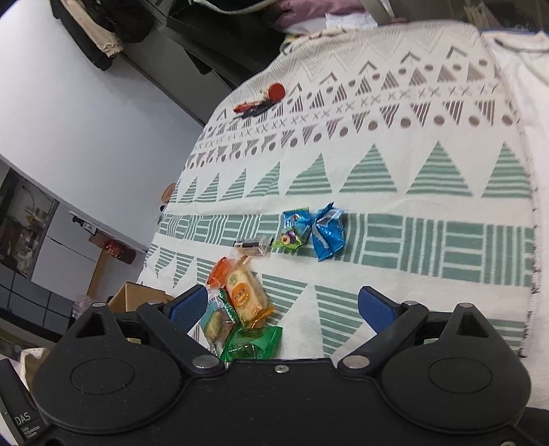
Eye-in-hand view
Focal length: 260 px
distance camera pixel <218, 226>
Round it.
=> about 43 cm
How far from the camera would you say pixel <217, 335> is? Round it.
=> about 29 cm
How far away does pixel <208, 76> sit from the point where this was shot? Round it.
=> about 121 cm
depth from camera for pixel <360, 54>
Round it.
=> about 40 cm
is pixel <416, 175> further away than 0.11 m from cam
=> yes
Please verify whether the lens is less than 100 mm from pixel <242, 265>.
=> no
